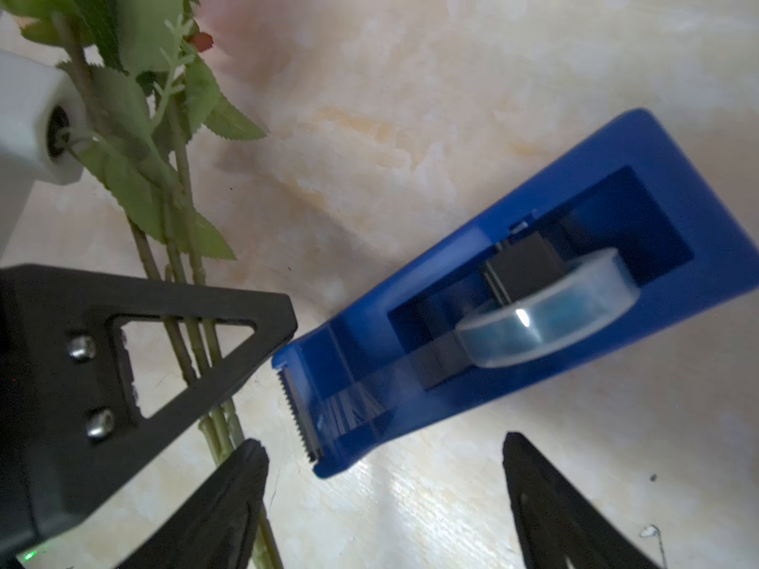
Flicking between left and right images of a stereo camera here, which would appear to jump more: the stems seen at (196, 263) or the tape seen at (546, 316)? the tape
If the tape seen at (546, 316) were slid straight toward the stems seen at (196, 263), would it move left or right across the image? left
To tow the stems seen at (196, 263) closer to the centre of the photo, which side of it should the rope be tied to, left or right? right
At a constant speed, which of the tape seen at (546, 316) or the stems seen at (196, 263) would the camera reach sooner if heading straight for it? the tape
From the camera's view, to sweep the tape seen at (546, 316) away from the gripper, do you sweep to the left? no
